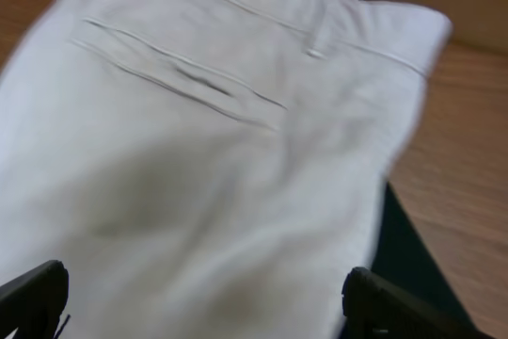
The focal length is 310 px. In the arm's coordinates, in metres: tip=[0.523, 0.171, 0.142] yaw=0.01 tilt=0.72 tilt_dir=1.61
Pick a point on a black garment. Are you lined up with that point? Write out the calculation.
Black garment: pixel (404, 265)
Going straight down, the gripper lands at: (209, 268)
Error right in the picture ≈ 0.146 m
Error up in the picture ≈ 0.000 m
Picture right, in the arm's axes = (cos(yaw), sin(yaw)) = (cos(0.01), sin(0.01)) = (1.000, 0.010)
Picture up, in the arm's axes = (-sin(yaw), cos(yaw)) = (-0.010, 1.000)
Move = error right × picture right + error up × picture up = 0.146 × (1.000, 0.010) + 0.000 × (-0.010, 1.000) = (0.146, 0.001) m
Target = tip + move = (0.523, 0.171) + (0.146, 0.001) = (0.669, 0.172) m
Length of the move = √(0.146² + 0.001²) = 0.146 m
Lined up (within 0.02 m)? 0.146 ≥ 0.02, so no
